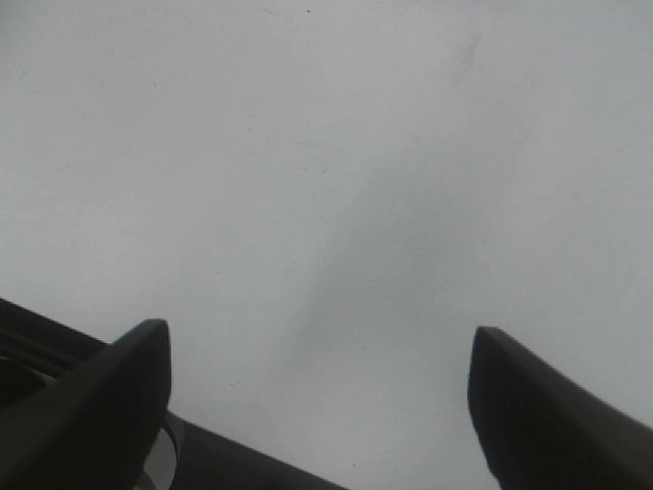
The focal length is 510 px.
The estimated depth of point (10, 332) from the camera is 12.4 inches.
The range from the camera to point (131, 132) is 13.1 inches.
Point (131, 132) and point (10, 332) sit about 5.7 inches from each other.
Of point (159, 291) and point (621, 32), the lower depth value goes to point (159, 291).
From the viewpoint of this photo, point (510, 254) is 14.8 inches away.
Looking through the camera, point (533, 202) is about 15.0 inches away.
